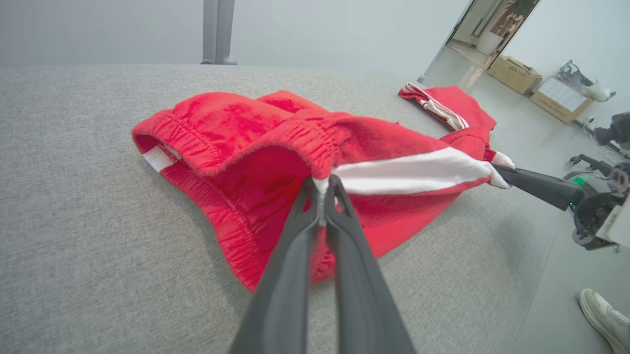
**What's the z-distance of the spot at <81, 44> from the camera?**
Close to 41.2 centimetres.

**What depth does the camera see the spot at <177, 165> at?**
I'd estimate 16.9 centimetres.

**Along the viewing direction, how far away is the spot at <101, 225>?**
Looks like 13.6 centimetres.

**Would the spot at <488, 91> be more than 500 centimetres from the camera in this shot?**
no

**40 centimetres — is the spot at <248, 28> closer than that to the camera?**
no

